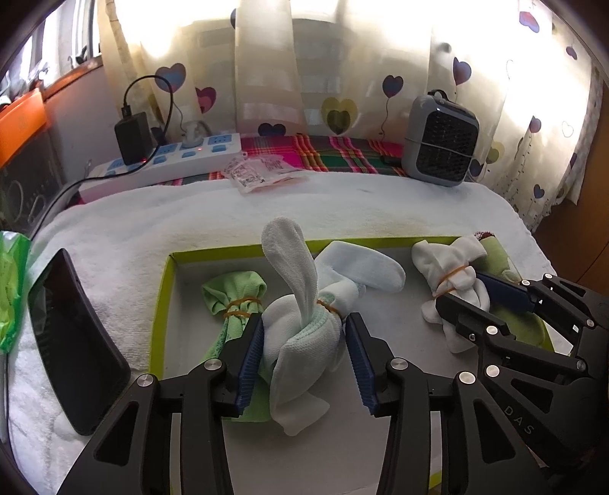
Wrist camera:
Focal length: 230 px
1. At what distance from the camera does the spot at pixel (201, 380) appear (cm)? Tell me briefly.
About 6.6 cm from the camera.
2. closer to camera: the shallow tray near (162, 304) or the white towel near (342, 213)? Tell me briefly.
Should be the shallow tray.
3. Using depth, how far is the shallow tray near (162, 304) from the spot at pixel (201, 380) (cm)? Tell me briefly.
6.1 cm or so.
